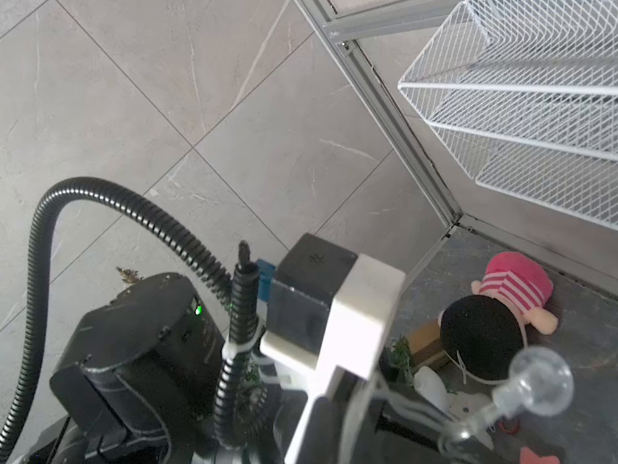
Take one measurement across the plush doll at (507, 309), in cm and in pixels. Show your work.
Physical size ≈ 17.4 cm
Edge pixels: (455, 363), (545, 271)
Size in the image = √((545 - 455)² + (363 - 271)²) = 129 px
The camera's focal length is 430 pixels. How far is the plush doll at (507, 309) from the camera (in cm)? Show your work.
Depth = focal length · physical size / size in the image = 430 · 17.4 / 129 = 58.0 cm
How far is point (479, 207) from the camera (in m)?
0.78
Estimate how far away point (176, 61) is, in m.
0.62
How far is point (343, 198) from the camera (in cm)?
78.0
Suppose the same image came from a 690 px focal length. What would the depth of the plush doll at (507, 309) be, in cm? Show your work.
Depth = focal length · physical size / size in the image = 690 · 17.4 / 129 = 93.1 cm
